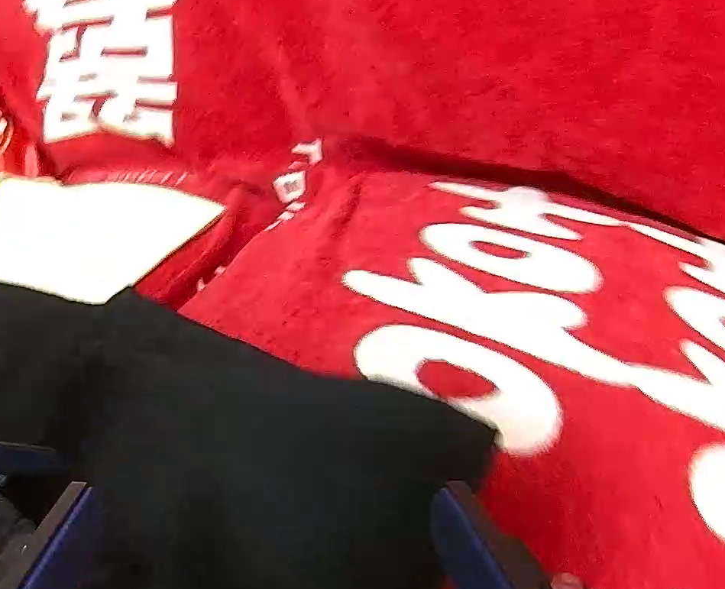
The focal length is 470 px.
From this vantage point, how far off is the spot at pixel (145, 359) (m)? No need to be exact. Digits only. 0.25
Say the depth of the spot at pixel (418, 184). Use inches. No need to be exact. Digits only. 18
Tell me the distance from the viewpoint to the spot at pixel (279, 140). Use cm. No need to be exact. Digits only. 55
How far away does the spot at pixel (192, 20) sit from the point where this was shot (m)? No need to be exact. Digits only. 0.50
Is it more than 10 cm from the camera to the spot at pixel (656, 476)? yes
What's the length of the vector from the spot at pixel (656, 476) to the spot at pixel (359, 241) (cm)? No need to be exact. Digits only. 27
